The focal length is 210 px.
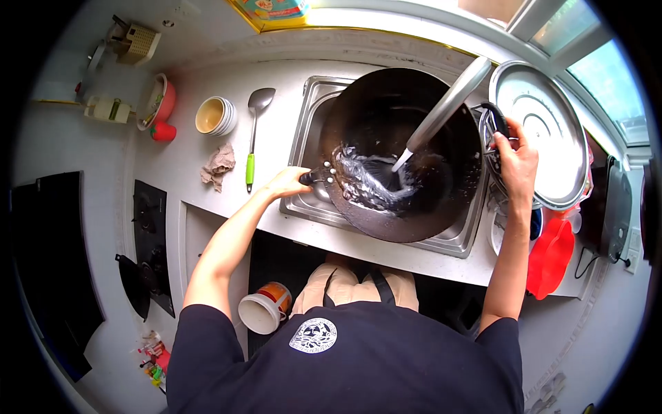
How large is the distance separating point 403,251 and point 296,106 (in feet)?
1.72

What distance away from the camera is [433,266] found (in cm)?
54.8

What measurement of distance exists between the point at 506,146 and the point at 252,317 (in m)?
1.57

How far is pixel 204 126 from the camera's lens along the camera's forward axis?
544 millimetres

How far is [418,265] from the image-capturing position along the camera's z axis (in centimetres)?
55.8

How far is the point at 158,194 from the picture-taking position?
2.446ft

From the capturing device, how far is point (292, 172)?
0.48 m

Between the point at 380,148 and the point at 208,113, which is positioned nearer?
the point at 380,148

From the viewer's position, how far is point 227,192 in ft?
2.17

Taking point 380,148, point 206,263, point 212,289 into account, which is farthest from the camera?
point 380,148

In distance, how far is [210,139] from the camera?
635 millimetres

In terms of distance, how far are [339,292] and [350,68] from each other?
0.62 meters

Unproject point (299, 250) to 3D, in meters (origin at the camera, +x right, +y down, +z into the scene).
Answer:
(-0.283, 0.322, 1.702)

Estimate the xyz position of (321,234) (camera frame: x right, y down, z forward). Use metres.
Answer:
(-0.038, 0.066, 0.601)

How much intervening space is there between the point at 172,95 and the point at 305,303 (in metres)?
0.95

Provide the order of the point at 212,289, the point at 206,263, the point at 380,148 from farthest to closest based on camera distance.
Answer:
1. the point at 380,148
2. the point at 206,263
3. the point at 212,289

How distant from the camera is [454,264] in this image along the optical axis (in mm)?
535

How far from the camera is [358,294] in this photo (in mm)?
467

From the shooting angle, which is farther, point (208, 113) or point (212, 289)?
point (208, 113)

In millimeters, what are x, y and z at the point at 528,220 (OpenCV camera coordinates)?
(276, 14, 207)

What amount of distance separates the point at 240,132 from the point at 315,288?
0.54 meters

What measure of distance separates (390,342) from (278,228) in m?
0.48
